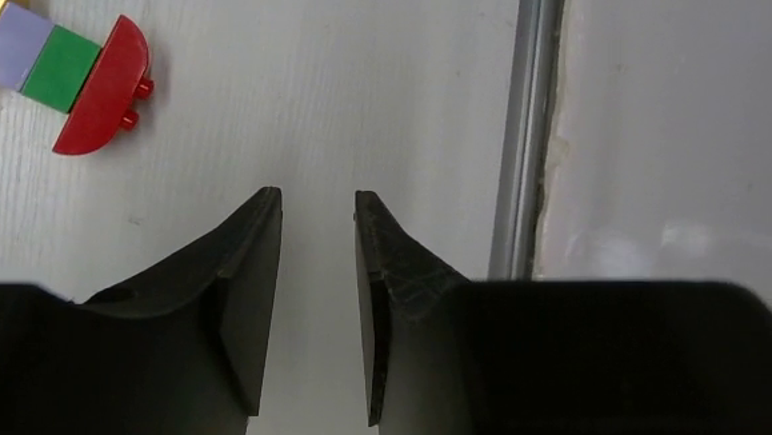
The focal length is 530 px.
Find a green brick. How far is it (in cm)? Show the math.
Pixel: (68, 58)
Opposite edges: (44, 103), (78, 36)
Size in pixels = sqrt((78 - 44)**2 + (103 - 36)**2) = 75 px
Real size ~ 3.0 cm
Distance = focal length * real size / size in pixels = 530 * 3.0 / 75 = 21.2 cm
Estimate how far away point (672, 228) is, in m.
0.354
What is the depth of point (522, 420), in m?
0.029
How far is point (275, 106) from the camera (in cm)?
27.1
